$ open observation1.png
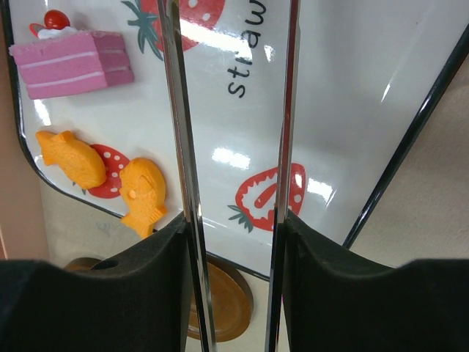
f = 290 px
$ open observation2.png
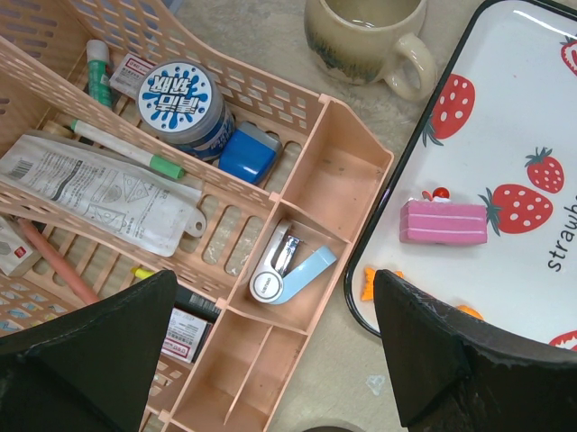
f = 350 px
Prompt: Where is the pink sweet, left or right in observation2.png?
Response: right

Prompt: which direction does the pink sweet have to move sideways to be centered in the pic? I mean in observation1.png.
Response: right

